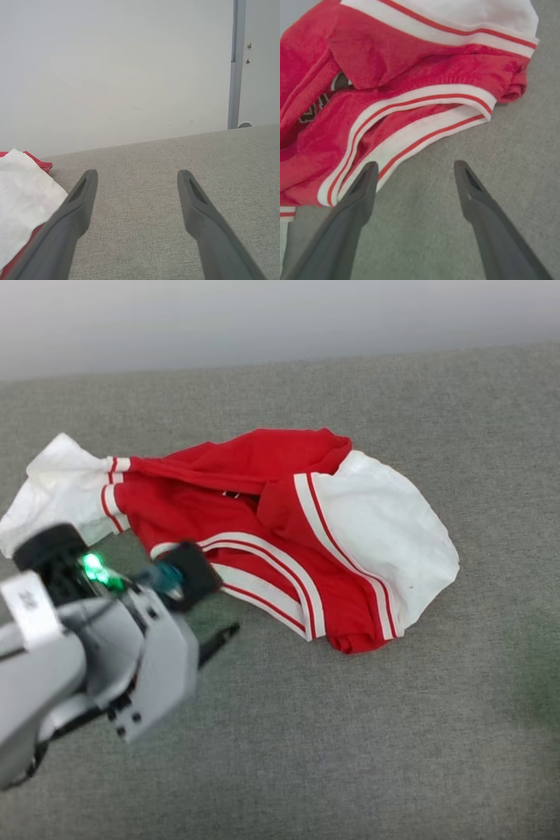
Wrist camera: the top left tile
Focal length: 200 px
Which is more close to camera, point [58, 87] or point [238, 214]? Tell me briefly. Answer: Point [238, 214].
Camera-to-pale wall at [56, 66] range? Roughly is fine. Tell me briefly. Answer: I'd estimate 49 cm.
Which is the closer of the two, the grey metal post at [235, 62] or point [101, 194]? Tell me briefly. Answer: Closer: point [101, 194]
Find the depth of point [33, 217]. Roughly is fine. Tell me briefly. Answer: It's 20 cm away.
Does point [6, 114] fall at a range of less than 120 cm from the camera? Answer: yes
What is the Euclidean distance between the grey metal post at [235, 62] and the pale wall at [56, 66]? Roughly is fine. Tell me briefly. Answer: That's roughly 46 cm.
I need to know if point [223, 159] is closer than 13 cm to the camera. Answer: no
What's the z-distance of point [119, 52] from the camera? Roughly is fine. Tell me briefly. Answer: 48 cm.
